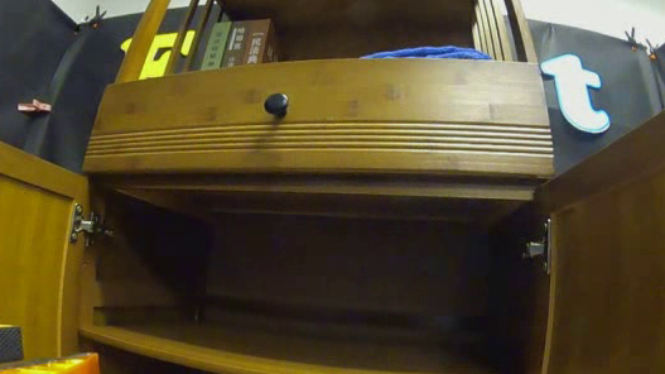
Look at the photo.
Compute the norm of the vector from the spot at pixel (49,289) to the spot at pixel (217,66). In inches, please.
21 in

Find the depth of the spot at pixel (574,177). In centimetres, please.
29 cm

